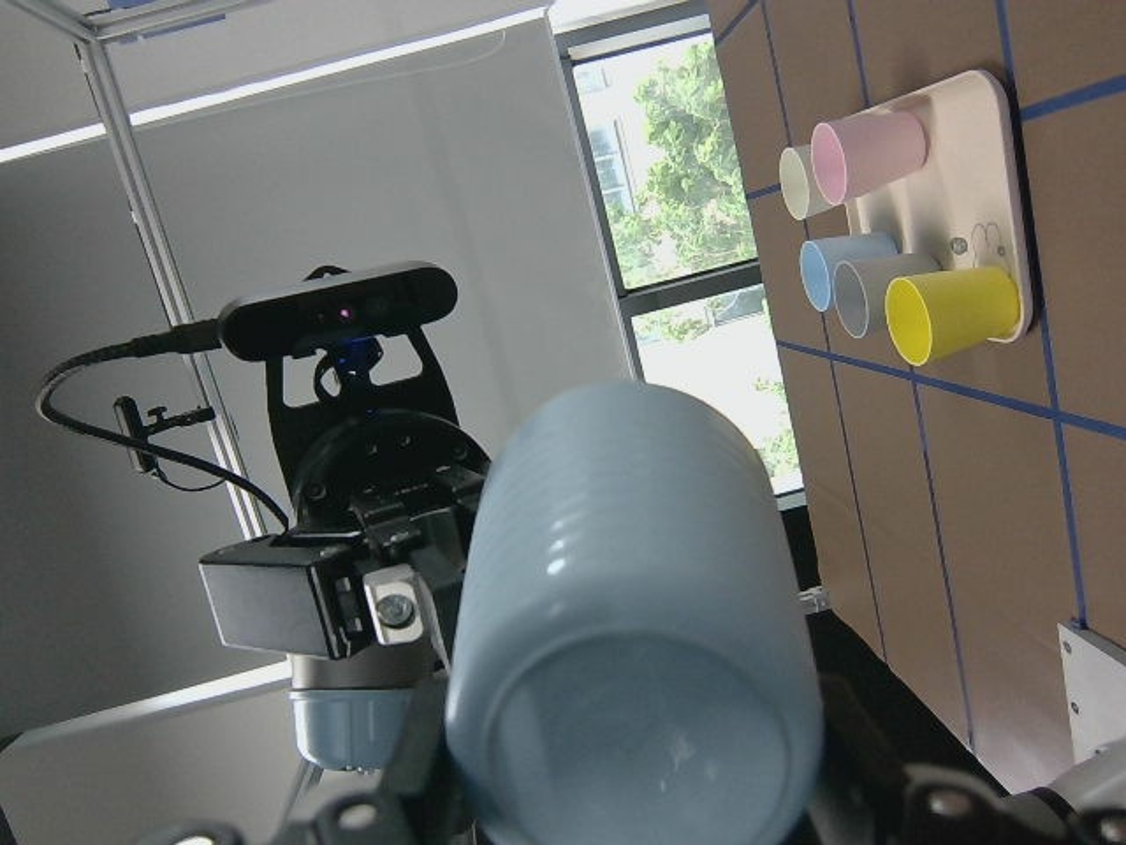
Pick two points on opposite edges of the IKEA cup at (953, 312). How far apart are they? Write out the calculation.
Real size ≈ 6.5 cm
Edges: (947, 271), (959, 349)
Size in the image = √((959 - 947)² + (349 - 271)²) = 79 px
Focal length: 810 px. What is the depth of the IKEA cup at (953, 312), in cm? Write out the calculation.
Depth = focal length · real size / size in the image = 810 · 6.5 / 79 = 66.6 cm
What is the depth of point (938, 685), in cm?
106.1
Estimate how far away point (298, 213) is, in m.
1.964
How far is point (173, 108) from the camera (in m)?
1.875
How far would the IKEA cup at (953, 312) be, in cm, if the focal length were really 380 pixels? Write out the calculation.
Depth = focal length · real size / size in the image = 380 · 6.5 / 79 = 31.3 cm
